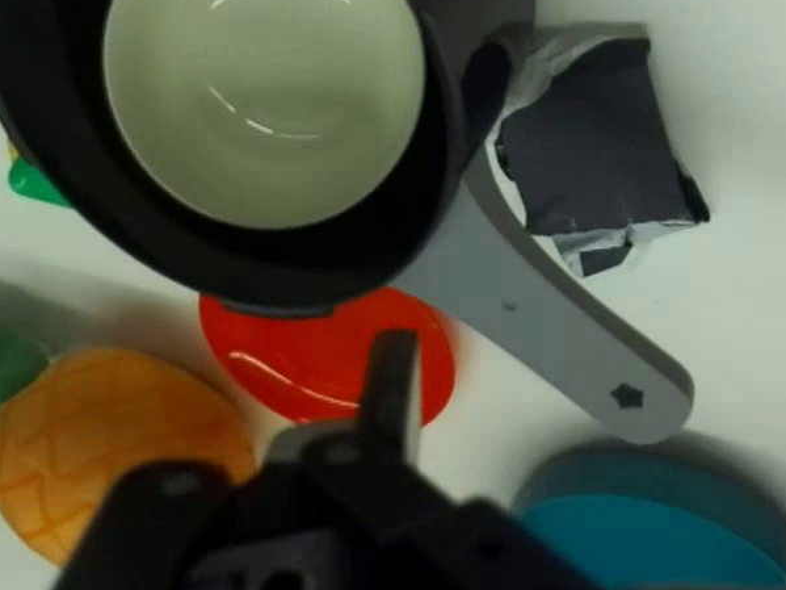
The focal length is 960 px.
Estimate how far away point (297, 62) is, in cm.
26.5
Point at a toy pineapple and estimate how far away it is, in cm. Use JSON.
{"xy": [95, 413], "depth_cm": 34.3}
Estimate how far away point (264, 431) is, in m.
0.395
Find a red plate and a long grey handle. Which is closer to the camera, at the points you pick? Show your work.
Red plate: pixel (293, 360), depth ≈ 35.4 cm
Long grey handle: pixel (479, 275), depth ≈ 21.3 cm
Comparison: 21.3 < 35.4
Answer: long grey handle
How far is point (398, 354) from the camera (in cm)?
14.7
